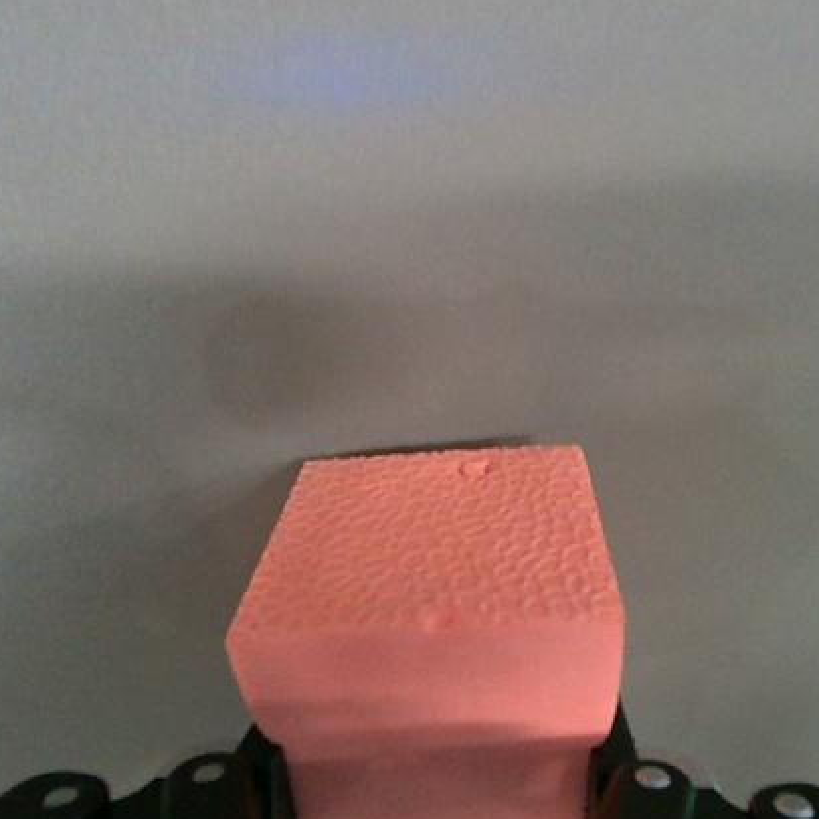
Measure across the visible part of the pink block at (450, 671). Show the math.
Actual span ~ 5.7 cm
Endpoints: (240, 683), (619, 662)
Span in pixels = sqrt((619 - 240)**2 + (683 - 662)**2) = 380 px
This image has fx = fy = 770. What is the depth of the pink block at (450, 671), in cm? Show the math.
Distance from the camera = focal length * actual span / span in pixels = 770 * 5.7 / 380 = 11.6 cm
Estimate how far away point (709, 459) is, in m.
0.193
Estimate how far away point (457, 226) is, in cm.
15.6
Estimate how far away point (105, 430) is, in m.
0.161
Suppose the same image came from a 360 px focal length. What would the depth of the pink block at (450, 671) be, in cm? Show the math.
Distance from the camera = focal length * actual span / span in pixels = 360 * 5.7 / 380 = 5.4 cm
